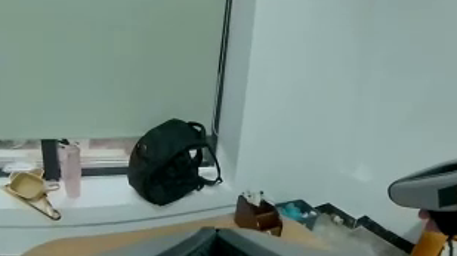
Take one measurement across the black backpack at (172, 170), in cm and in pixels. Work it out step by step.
True size ≈ 34.5 cm
Edges: (155, 127), (183, 196)
Size in the image = √((183 − 155)² + (196 − 127)²) = 74 px
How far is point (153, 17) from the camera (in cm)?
101.4
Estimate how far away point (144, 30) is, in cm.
101.3
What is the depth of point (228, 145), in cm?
122.5
